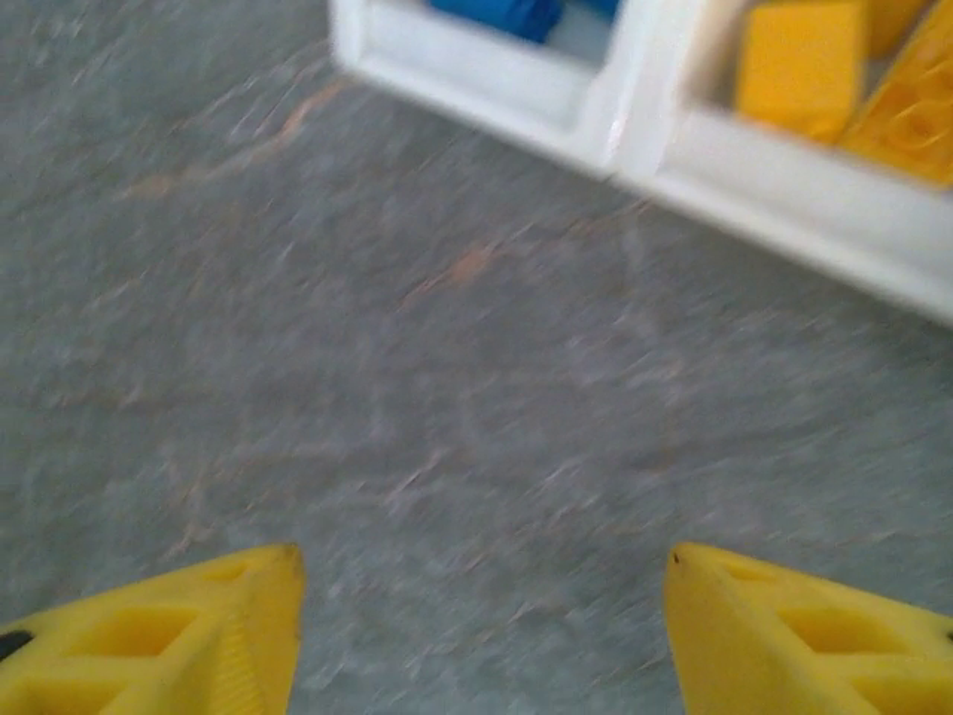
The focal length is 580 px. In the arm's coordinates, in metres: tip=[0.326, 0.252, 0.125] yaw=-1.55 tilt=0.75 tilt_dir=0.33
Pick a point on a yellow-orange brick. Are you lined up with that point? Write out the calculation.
Yellow-orange brick: pixel (806, 45)
Spot straight below the gripper: (574, 536)
Offset right in the picture: about 0.080 m
Offset up in the picture: about 0.143 m
Picture right, in the arm's axes = (cos(yaw), sin(yaw)) = (cos(-1.55), sin(-1.55)) = (0.021, -1.000)
Picture up, in the arm's axes = (-sin(yaw), cos(yaw)) = (1.000, 0.021)
Move = offset right * picture right + offset up * picture up = 0.080 * (0.021, -1.000) + 0.143 * (1.000, 0.021) = (0.145, -0.077) m
Target = tip + move = (0.326, 0.252) + (0.145, -0.077) = (0.471, 0.175) m
Length of the move = sqrt(0.145^2 + (-0.077)^2) = 0.164 m
Lined up (within 0.02 m)? 0.164 >= 0.02, so no
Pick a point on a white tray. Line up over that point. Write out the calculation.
White tray: pixel (636, 118)
Spot straight below the gripper: (574, 536)
Offset right in the picture: about 0.030 m
Offset up in the picture: about 0.120 m
Picture right, in the arm's axes = (cos(yaw), sin(yaw)) = (cos(-1.55), sin(-1.55)) = (0.021, -1.000)
Picture up, in the arm's axes = (-sin(yaw), cos(yaw)) = (1.000, 0.021)
Move = offset right * picture right + offset up * picture up = 0.030 * (0.021, -1.000) + 0.120 * (1.000, 0.021) = (0.121, -0.027) m
Target = tip + move = (0.326, 0.252) + (0.121, -0.027) = (0.447, 0.225) m
Length of the move = sqrt(0.121^2 + (-0.027)^2) = 0.124 m
Lined up before the move (within 0.02 m)? 0.124 >= 0.02, so no
